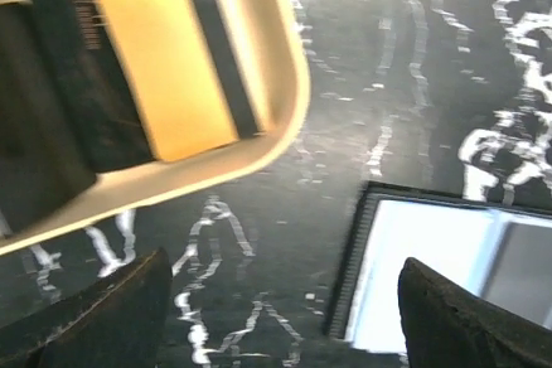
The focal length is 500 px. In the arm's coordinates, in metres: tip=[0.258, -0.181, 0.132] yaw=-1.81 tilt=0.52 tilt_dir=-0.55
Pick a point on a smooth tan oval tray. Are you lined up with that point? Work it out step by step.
Smooth tan oval tray: at (262, 23)
Going straight down, the gripper lands at: (247, 156)
Error right in the image ≈ 0.007 m
Error up in the image ≈ 0.065 m
Image right, in the arm's axes = (cos(yaw), sin(yaw)) = (cos(-1.81), sin(-1.81)) = (-0.237, -0.972)
Image up, in the arm's axes = (-sin(yaw), cos(yaw)) = (0.972, -0.237)
Move = error right × image right + error up × image up = 0.007 × (-0.237, -0.972) + 0.065 × (0.972, -0.237) = (0.062, -0.022) m
Target = tip + move = (0.258, -0.181) + (0.062, -0.022) = (0.320, -0.203) m
Distance to move = √(0.062² + (-0.022)²) = 0.066 m
Lined up (within 0.02 m)? 0.066 ≥ 0.02, so no
